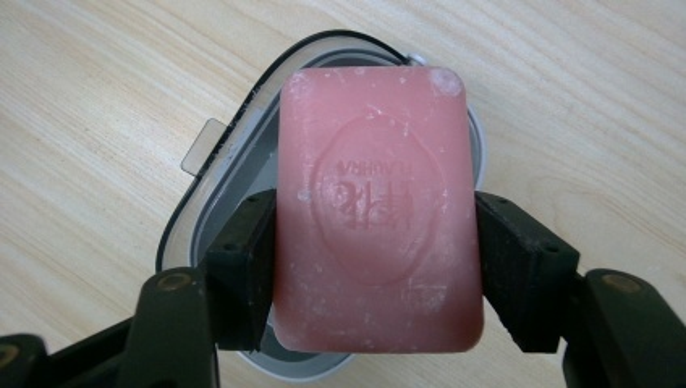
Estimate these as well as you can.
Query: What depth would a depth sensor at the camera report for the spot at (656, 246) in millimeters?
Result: 164
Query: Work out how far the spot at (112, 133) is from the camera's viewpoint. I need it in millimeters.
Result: 184
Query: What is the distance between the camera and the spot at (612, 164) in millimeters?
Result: 162
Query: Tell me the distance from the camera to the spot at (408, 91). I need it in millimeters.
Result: 81
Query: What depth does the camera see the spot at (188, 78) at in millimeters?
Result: 177
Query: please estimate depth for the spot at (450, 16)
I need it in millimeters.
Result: 162
